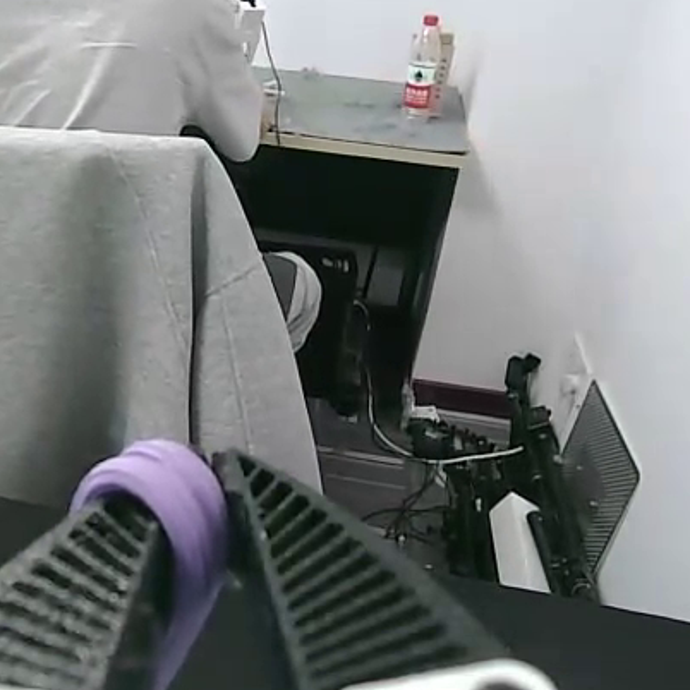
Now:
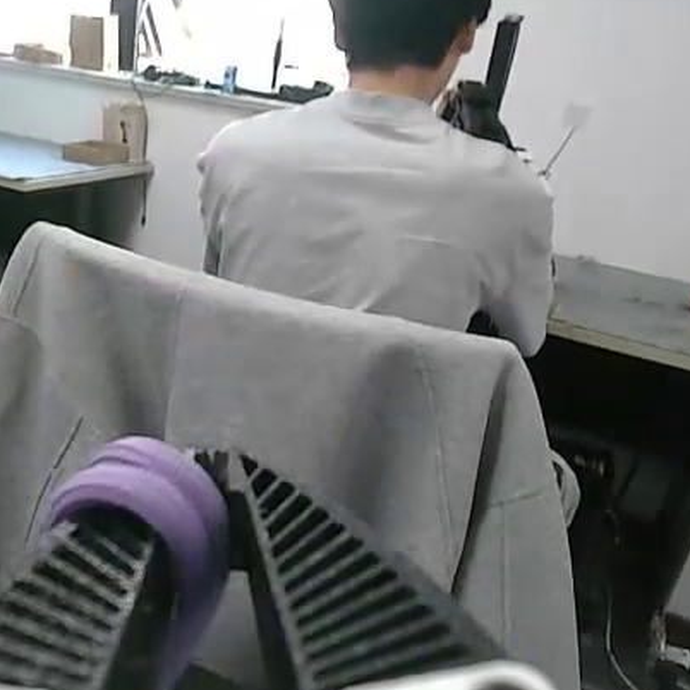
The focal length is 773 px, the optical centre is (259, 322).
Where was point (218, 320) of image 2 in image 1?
out of view
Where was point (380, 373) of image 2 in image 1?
[85, 186]
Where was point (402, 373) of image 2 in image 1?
[107, 183]
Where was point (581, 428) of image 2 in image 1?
[327, 234]
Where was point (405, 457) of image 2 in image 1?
[126, 263]
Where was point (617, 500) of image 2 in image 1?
[362, 292]
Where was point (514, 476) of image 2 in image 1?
[224, 261]
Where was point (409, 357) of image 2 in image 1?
[109, 167]
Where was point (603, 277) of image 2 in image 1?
[326, 87]
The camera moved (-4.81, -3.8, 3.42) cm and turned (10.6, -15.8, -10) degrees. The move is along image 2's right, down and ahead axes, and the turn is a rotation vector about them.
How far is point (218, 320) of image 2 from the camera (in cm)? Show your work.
Same point in image 1: out of view, so can't triangulate
Depth ≈ 65.8 cm
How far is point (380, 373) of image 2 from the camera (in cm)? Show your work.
Same point in image 1: (85, 186)
Lens distortion: small
Without the rotation = (85, 186) rotated by (-10.6, 15.8, 10) degrees = (315, 323)
Shift in x = 315 − 380 = -65 px
Pixels from centre = 315 − 259 = 56 px
Depth = (focal length × move right − pixels from centre × move ahead) ÷ shift = (773 × (-4.81) − 56 × 3.42) ÷ (-65) = (-3718.13 − 191.52) ÷ (-65) = -3909.65 ÷ (-65) = 60.1 cm
